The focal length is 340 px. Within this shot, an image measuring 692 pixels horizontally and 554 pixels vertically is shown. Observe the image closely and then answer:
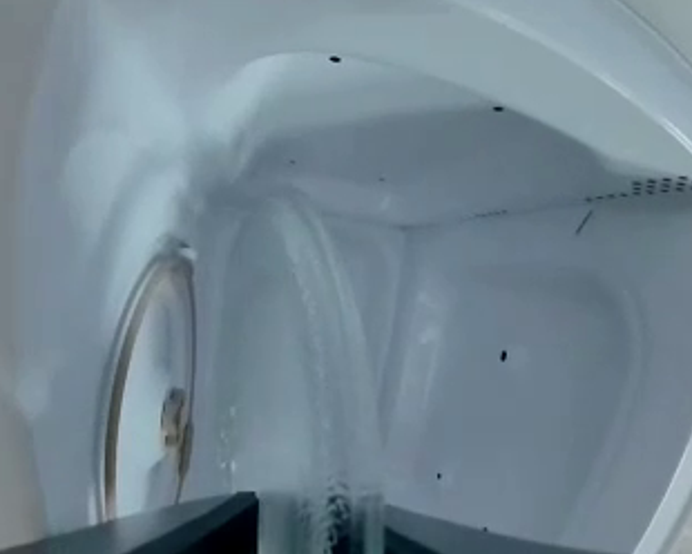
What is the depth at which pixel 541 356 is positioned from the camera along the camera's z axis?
17.1 cm

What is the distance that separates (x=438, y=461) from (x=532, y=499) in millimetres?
101

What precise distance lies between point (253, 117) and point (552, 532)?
0.238 m

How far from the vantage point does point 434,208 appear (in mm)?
251

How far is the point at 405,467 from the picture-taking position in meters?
0.275

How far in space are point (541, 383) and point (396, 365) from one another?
16.4 cm

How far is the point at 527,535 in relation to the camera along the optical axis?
5.57 inches

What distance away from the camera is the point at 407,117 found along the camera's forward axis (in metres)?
0.148

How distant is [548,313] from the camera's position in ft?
0.554

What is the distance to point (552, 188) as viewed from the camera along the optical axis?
0.147 metres

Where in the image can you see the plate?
(304, 423)

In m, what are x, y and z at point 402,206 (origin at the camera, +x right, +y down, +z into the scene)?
(0.045, -0.056, 0.273)

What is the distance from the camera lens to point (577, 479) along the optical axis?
0.125 m

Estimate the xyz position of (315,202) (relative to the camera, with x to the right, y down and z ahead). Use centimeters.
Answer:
(-2.4, -6.2, 27.7)

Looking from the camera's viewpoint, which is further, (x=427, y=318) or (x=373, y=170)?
(x=427, y=318)

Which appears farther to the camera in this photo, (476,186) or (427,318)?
(427,318)

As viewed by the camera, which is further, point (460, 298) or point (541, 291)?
point (460, 298)

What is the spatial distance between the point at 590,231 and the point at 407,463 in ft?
0.771
